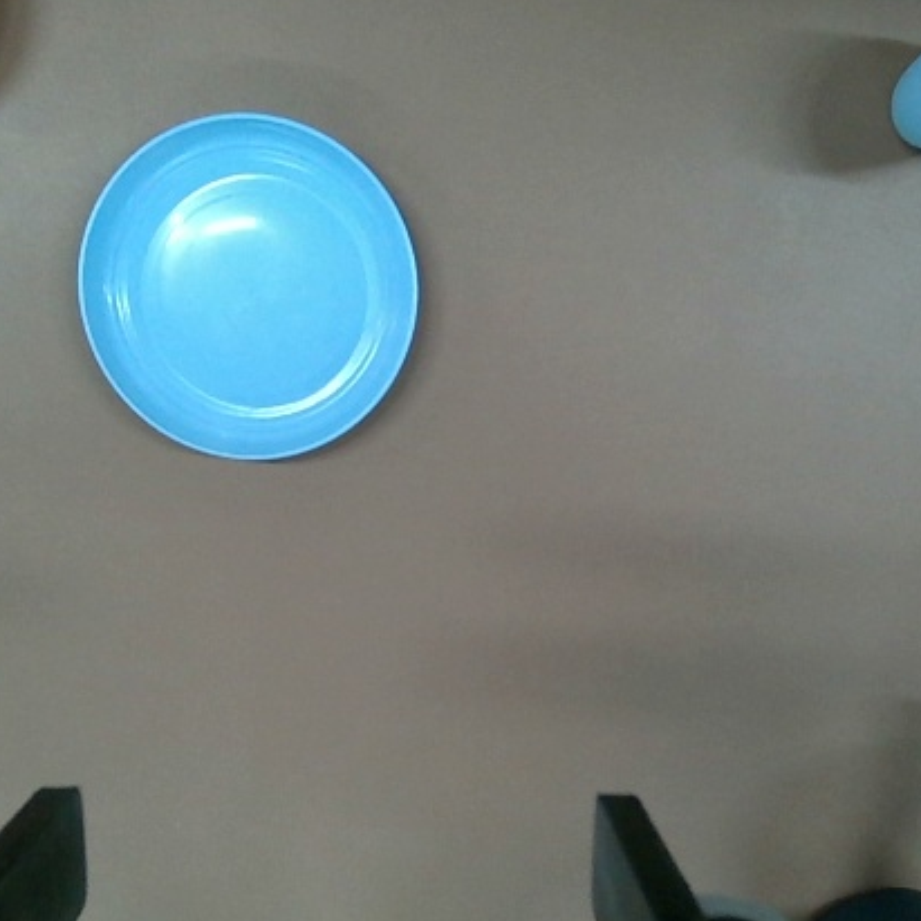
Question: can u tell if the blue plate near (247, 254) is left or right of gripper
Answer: Left.

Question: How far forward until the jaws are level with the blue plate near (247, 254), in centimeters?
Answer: 37.8 centimeters.

